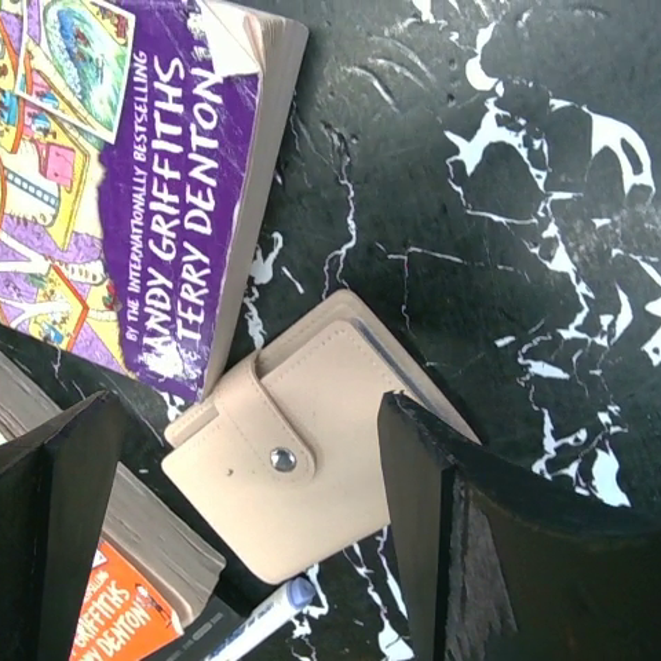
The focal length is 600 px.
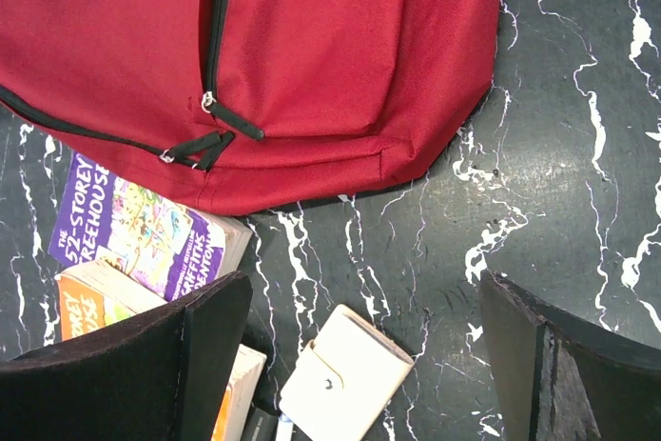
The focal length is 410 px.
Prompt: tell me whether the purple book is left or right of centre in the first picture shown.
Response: Left.

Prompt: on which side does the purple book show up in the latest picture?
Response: Left.

